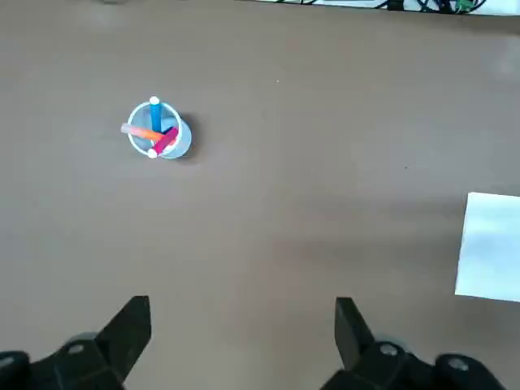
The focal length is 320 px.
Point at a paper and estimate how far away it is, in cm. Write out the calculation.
Location: (488, 274)
Edges: (487, 297), (499, 195)
Span in the image = sqrt((499 - 487)^2 + (297 - 195)^2) = 103 px
True span ≈ 20.9 cm
Distance from the camera = focal length * true span / span in the image = 320 * 20.9 / 103 = 64.9 cm
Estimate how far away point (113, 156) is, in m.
0.621
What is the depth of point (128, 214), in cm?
62.9
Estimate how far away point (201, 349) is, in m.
0.649
